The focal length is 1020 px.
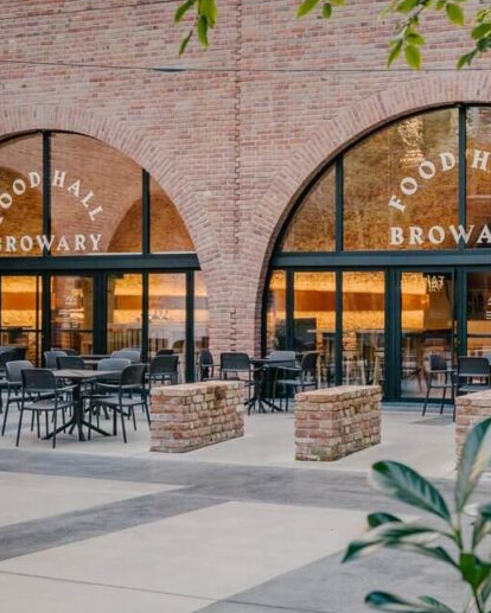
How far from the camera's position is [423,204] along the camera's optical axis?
1647 centimetres

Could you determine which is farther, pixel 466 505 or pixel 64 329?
pixel 64 329

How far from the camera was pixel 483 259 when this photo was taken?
1586 cm

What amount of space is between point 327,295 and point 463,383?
3226 millimetres

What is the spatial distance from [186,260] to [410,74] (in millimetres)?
5038

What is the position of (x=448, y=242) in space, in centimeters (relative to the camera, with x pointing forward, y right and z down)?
(1625, 328, -103)

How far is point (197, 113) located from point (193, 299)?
3.25 metres

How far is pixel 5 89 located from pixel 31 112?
748mm

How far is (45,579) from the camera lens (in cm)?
636

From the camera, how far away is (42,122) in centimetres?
1902

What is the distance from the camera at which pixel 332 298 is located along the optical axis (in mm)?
17094

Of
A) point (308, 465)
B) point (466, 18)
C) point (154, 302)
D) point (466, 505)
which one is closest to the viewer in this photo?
point (466, 505)

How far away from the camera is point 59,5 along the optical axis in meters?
18.9

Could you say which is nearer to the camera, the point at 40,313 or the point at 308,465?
the point at 308,465

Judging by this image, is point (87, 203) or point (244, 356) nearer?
point (244, 356)

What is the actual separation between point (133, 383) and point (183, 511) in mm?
5288

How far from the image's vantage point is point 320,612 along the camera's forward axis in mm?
5515

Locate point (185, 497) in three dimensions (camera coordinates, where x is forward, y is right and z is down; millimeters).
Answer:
(9110, -523, 1685)

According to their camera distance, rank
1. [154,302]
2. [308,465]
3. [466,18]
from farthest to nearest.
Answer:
1. [154,302]
2. [466,18]
3. [308,465]

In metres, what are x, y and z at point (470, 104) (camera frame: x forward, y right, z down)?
(15.96, 3.57, -3.21)

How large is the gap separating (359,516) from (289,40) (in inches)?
420

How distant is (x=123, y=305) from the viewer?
18.9m

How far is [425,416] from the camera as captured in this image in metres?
15.1
